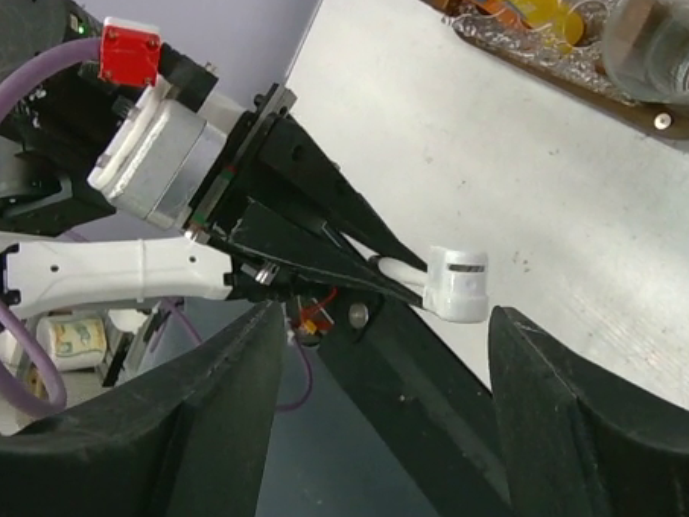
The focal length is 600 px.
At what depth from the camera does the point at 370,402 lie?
677 mm

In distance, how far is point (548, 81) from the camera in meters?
0.50

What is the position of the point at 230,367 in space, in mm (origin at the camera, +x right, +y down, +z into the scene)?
(-19, 18, 101)

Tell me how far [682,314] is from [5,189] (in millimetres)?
460

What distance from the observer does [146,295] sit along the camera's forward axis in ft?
1.98

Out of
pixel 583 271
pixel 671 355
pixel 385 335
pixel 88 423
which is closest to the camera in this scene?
pixel 88 423

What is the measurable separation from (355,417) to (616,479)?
0.65m

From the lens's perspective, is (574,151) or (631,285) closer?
(631,285)

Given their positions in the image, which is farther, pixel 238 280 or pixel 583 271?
pixel 238 280

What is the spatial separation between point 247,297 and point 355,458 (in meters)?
0.23

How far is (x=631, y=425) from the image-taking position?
0.232ft

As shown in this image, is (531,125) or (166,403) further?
(531,125)

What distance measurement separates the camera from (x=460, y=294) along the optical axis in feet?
0.56

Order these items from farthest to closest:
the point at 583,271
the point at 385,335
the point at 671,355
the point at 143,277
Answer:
the point at 385,335 → the point at 143,277 → the point at 583,271 → the point at 671,355

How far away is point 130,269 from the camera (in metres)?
0.59

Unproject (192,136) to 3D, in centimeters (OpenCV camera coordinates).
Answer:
(-5.3, -4.3, 21.2)

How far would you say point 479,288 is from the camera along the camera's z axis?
0.17 metres

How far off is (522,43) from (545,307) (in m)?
0.23

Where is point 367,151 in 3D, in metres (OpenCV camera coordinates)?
(0.028, -0.126, 0.701)

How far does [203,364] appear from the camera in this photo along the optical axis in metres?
0.10

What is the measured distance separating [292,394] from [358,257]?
51.6cm

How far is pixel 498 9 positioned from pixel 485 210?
0.19 m

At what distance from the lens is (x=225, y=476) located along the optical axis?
0.326 ft
